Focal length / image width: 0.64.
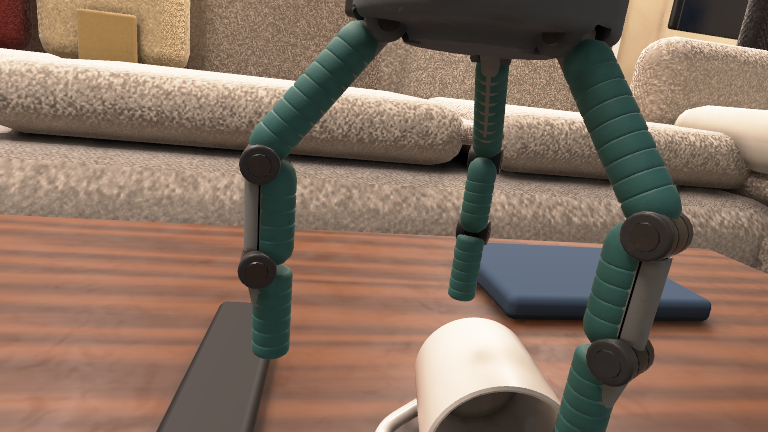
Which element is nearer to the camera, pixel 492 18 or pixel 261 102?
pixel 492 18

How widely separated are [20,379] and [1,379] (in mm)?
13

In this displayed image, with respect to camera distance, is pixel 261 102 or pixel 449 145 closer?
pixel 261 102

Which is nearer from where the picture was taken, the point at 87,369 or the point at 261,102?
the point at 87,369

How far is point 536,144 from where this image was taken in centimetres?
116.0

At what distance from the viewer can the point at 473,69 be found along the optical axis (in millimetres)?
2163

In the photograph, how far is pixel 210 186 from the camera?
0.959 metres

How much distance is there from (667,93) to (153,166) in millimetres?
1523

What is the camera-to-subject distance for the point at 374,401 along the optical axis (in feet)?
1.277

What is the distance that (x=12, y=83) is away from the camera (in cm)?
93.0

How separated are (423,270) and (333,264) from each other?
0.123 meters

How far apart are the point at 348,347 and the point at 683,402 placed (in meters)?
0.301

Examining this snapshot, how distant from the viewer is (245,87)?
3.398 feet

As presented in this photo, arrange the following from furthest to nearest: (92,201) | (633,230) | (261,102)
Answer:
(261,102), (92,201), (633,230)

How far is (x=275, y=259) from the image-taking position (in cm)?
19.5

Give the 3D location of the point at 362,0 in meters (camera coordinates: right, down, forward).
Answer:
(-0.007, -0.074, 0.170)

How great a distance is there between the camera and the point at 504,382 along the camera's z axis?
27.4 centimetres

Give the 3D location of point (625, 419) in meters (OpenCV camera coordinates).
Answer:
(0.196, 0.165, 0.403)

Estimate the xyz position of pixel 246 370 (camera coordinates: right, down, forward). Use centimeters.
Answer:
(-10.5, 11.8, 37.9)

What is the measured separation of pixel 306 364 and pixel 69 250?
377 millimetres

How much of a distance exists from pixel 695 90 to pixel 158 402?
1.776m

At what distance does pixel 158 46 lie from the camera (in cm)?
170.1

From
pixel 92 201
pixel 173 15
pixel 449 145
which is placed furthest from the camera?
pixel 173 15
